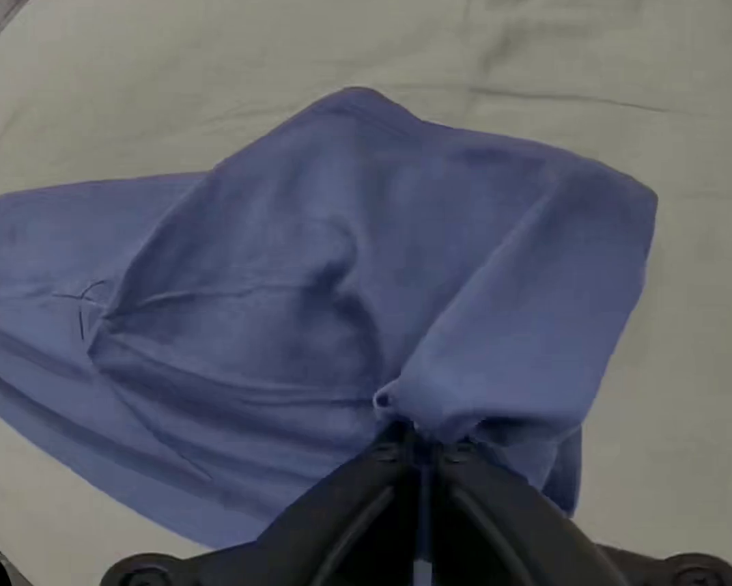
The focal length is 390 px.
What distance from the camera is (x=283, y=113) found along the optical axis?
0.211 metres

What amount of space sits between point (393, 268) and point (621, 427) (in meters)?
0.111

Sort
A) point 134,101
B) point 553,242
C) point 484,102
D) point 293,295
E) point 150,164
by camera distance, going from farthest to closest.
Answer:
point 134,101 → point 150,164 → point 484,102 → point 293,295 → point 553,242

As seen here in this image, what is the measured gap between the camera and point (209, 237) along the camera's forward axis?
13.6cm

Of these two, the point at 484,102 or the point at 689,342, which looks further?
the point at 484,102

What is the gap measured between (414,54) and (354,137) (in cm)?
12.6

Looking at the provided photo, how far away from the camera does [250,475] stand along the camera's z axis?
116 millimetres

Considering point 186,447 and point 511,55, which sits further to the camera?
point 511,55

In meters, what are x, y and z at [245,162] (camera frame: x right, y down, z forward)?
(-0.044, -0.046, 0.131)

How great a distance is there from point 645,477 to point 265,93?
11.19 inches

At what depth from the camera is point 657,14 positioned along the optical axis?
7.25 inches

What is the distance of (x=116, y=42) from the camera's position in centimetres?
31.3

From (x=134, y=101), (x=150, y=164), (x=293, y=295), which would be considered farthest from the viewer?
(x=134, y=101)

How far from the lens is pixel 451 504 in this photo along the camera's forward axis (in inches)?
2.74

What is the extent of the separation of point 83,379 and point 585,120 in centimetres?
27.8

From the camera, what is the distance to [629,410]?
127 millimetres

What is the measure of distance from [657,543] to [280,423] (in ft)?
0.509

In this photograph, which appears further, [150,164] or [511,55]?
[150,164]

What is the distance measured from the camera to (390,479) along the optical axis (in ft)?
0.241

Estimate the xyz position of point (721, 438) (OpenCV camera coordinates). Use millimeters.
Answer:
(148, 67, 111)

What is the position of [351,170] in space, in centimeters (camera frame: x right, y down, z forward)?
(-0.5, -4.0, 12.3)

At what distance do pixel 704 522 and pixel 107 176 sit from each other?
15.40 inches

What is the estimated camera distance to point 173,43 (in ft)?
0.900
